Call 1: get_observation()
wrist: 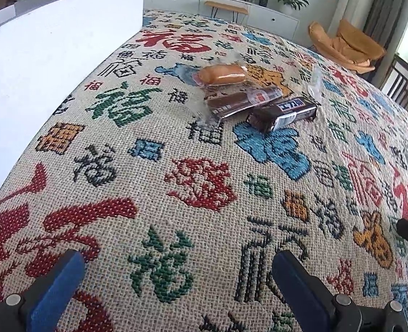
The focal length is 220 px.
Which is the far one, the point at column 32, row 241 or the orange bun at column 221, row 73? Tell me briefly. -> Probably the orange bun at column 221, row 73.
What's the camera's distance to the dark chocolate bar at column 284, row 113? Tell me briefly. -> Depth: 19.4 cm.
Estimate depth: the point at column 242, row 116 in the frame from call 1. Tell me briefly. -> The depth is 20.8 cm.
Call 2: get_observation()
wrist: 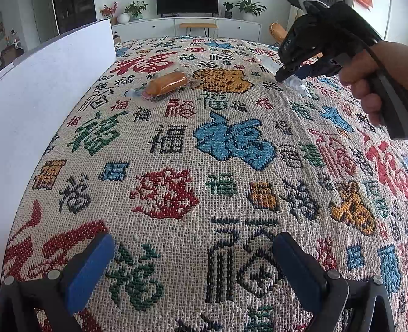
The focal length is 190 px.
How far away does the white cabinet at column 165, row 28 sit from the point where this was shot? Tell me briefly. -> Somewhere near 205.2 cm.
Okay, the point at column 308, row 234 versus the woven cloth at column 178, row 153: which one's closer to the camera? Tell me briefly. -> the point at column 308, row 234
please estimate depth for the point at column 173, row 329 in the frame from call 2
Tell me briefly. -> About 7.1 cm from the camera.
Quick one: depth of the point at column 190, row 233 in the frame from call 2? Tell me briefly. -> About 11.0 cm.
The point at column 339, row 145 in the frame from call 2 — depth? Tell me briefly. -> 17.7 cm, roughly.
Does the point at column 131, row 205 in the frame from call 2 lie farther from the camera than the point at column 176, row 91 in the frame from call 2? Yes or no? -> No
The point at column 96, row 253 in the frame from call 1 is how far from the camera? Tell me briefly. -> It's about 10.3 cm away.
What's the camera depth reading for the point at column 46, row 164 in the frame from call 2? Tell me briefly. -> Around 14.0 cm.
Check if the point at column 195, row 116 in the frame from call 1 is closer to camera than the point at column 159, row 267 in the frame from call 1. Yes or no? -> No
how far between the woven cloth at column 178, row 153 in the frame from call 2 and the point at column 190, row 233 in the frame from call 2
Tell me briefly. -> Roughly 6.8 cm in a straight line.
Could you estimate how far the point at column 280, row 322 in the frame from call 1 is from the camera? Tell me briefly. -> Maybe 9.6 cm.
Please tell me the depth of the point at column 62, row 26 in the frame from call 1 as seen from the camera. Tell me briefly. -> The point at column 62, row 26 in the frame from call 1 sits about 13.6 cm away.
